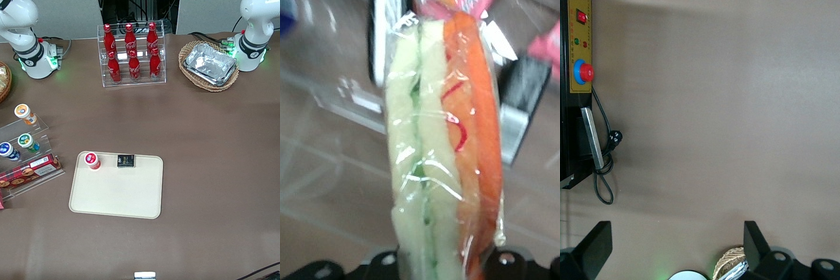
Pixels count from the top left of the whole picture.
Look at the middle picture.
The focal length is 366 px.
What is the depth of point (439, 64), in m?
0.13
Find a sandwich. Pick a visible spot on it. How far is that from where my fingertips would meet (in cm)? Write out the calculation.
Where the fingertips would meet: at (452, 228), depth ≈ 15.5 cm
Sandwich: at (444, 158), depth ≈ 11.7 cm
Ahead = object depth − fingertip depth = 11.7 − 15.5 = -3.8 cm
Right of the fingertips ≈ 0.0 cm
Down from the fingertips ≈ -3.5 cm
Total distance = √(ahead² + right² + down²) = √((-3.8)² + 0.0² + (-3.5)²) = 5.2 cm
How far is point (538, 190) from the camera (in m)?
0.39
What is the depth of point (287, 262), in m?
0.37
